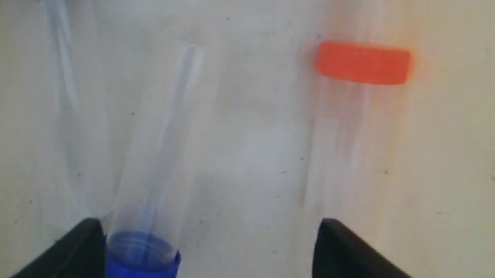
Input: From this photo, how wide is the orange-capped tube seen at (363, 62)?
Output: 1.5cm
